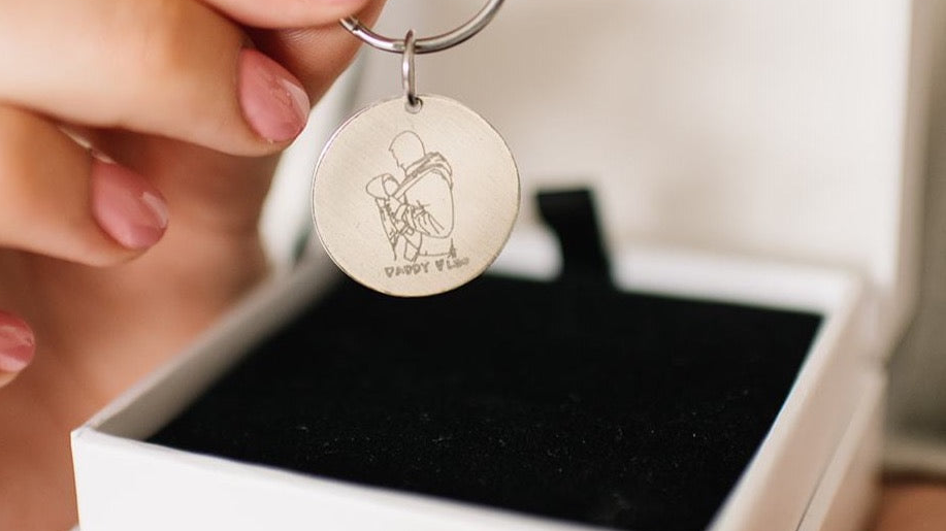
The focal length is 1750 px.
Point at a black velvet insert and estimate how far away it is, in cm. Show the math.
Position in the image: (518, 398)
Edges: (175, 420), (780, 398)
Size in the image = sqrt((780 - 175)^2 + (420 - 398)^2) = 605 px
Physical size ≈ 7.8 cm
Depth = focal length * physical size / size in the image = 1750 * 7.8 / 605 = 22.6 cm
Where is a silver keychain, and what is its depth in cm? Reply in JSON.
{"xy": [419, 146], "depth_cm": 22.0}
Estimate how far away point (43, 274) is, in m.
0.258
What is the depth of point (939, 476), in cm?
26.8
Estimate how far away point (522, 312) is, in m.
0.259
